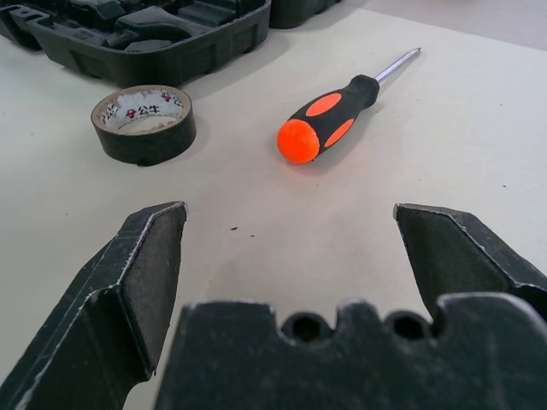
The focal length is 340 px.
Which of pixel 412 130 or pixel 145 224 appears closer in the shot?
pixel 145 224

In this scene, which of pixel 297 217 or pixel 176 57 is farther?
pixel 176 57

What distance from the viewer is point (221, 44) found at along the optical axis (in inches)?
9.55

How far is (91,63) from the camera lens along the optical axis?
0.23 m

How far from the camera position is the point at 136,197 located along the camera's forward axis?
167 mm

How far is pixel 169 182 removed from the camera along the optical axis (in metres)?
0.17

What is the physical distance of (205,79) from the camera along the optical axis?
0.817 ft

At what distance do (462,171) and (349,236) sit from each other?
3.29 inches

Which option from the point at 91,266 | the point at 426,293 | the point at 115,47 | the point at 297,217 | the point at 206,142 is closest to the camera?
the point at 91,266

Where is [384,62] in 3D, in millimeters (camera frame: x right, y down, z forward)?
(94, -112, 270)

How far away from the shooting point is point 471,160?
0.19 m

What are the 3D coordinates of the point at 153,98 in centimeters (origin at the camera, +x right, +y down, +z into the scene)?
(-7.0, -6.4, 20.9)

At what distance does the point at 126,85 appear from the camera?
226 millimetres

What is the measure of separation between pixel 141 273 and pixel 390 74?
248mm

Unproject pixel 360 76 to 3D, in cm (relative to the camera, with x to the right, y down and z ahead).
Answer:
(6.1, -8.2, 22.0)

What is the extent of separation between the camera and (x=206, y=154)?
19.1 centimetres

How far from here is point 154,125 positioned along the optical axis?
0.675 ft

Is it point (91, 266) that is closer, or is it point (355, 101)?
point (91, 266)

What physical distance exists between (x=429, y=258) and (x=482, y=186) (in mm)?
118

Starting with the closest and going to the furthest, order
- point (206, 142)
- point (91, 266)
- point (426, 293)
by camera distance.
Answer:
point (91, 266) < point (426, 293) < point (206, 142)

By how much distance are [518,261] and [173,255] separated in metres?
0.08

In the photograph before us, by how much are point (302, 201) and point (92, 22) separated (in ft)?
0.77

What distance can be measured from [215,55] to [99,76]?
8.3cm
